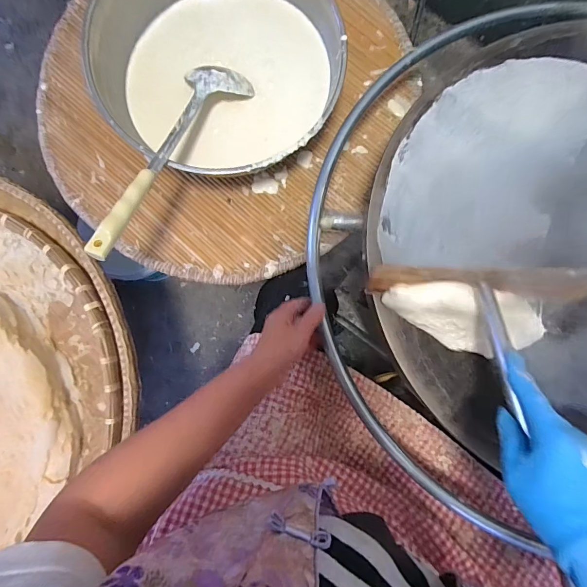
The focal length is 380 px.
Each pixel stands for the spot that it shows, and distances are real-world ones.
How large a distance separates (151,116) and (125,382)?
40.9 centimetres

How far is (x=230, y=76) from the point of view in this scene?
1.716ft

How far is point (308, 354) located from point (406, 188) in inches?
9.88

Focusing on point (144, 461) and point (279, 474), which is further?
point (279, 474)

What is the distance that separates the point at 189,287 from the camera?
100.8 cm

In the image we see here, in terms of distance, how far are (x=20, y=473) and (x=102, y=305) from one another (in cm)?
26.1

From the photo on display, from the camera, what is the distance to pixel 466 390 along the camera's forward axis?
43.7 centimetres

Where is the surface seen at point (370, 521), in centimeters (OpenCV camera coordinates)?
(7.4, 21.8, 37.5)

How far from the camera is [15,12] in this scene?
40.65 inches

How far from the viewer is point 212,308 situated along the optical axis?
1.022m

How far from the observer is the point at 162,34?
0.539 meters

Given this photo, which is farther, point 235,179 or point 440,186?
point 235,179

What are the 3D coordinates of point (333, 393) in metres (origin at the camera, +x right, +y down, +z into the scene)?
(0.055, 0.139, 0.537)

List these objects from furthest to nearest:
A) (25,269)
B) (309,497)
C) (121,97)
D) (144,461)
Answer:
1. (25,269)
2. (121,97)
3. (144,461)
4. (309,497)

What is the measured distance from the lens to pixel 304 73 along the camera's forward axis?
563 millimetres

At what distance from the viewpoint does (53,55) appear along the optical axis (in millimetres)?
601

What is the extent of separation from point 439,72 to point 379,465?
0.632 metres

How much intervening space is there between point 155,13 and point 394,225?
0.471 meters

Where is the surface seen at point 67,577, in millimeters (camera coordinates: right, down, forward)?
(-153, 191, 257)

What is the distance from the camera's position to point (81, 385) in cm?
61.4

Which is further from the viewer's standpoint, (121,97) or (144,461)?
(121,97)

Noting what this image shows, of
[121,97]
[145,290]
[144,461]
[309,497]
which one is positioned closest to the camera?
[309,497]

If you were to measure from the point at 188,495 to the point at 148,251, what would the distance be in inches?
13.98
